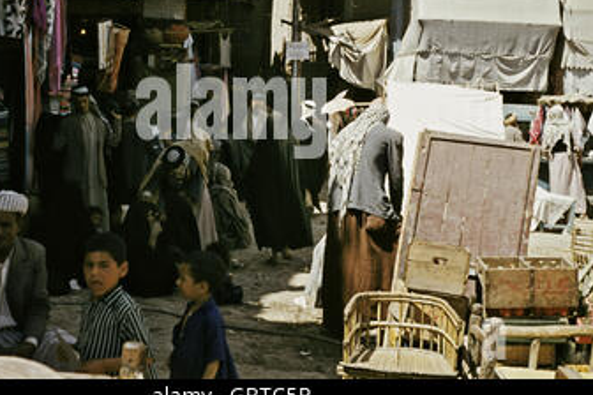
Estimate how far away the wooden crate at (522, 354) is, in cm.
704.7
